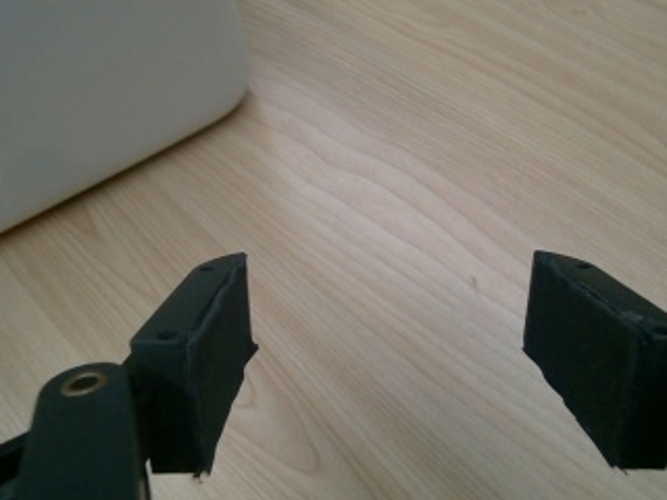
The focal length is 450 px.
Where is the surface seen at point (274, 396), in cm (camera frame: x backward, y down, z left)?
(-18.5, 6.0, 2.4)

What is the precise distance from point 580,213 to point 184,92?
19.7 centimetres

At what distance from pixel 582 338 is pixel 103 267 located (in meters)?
0.204

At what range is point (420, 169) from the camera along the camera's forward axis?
23.0 centimetres

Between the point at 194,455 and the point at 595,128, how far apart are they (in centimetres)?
25.0

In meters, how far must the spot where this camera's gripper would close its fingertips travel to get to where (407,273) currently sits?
0.096

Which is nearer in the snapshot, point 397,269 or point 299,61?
point 397,269

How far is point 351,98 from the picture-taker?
0.255 metres

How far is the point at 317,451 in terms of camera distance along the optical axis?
175 mm

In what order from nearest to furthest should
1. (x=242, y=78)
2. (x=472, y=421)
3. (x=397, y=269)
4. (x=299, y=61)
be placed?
(x=472, y=421) < (x=397, y=269) < (x=242, y=78) < (x=299, y=61)

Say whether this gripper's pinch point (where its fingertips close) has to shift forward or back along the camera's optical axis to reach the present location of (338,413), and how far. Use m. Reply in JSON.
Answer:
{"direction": "forward", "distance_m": 0.069}

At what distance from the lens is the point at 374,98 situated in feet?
0.833

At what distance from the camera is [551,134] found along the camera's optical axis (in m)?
0.236

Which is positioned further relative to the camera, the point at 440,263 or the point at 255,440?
the point at 440,263

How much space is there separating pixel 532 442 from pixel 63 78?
228 mm

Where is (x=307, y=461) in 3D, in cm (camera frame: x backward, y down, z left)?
(-17.4, 8.1, 1.0)

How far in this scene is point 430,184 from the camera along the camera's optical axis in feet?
0.742

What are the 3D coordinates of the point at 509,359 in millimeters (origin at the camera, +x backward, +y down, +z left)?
(-186, 46, -73)

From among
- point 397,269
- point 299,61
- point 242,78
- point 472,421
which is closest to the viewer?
point 472,421

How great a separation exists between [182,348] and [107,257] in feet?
0.569

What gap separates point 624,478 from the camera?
163 millimetres

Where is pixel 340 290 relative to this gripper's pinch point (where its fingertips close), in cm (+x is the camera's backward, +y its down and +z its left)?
(-9.2, 1.2, 0.9)

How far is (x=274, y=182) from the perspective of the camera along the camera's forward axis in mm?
232

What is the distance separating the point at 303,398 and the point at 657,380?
13.8cm

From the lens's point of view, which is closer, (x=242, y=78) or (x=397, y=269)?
(x=397, y=269)

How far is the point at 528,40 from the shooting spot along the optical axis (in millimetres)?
268

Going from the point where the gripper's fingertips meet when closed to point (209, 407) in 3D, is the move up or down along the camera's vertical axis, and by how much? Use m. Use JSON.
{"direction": "down", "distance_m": 0.019}
